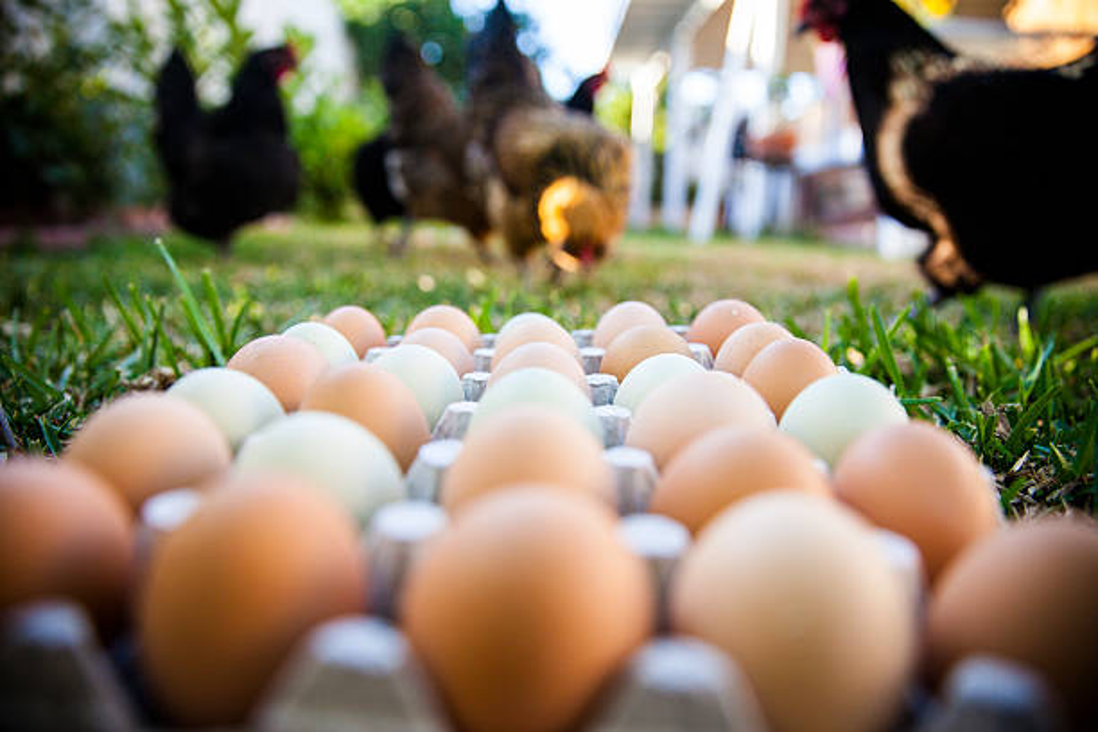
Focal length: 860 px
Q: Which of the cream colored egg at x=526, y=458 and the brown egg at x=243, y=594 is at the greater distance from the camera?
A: the cream colored egg
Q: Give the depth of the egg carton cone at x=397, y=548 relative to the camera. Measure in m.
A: 0.206 m
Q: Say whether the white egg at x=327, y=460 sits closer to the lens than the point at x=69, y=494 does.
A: nope
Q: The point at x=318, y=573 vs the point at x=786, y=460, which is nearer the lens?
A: the point at x=318, y=573
